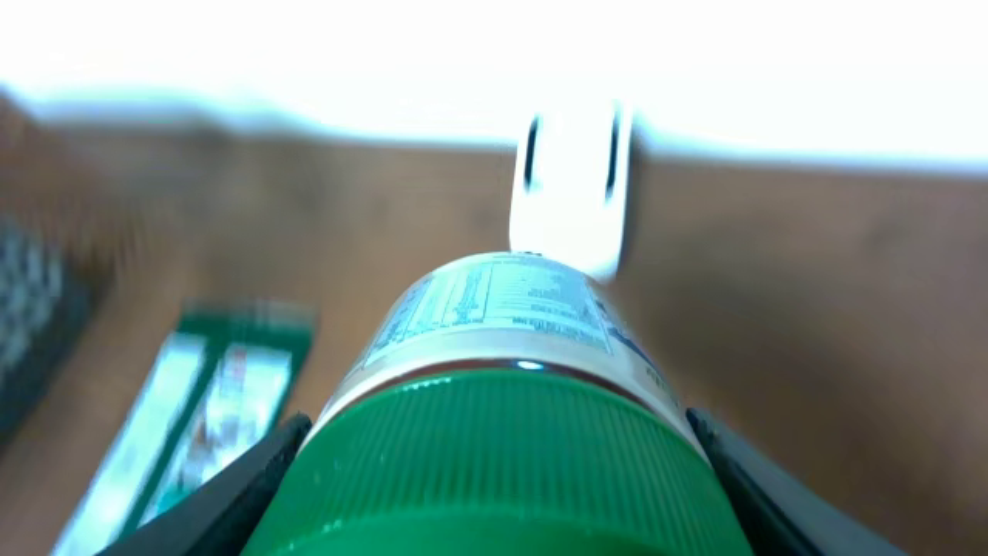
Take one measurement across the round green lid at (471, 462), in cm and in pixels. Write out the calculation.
Actual size ≈ 5.8 cm
Endpoints: (294, 462), (704, 462)
Apparent size = 704 − 294 = 410 px
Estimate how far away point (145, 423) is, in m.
0.42
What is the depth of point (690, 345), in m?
0.39
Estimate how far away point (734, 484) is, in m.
0.07
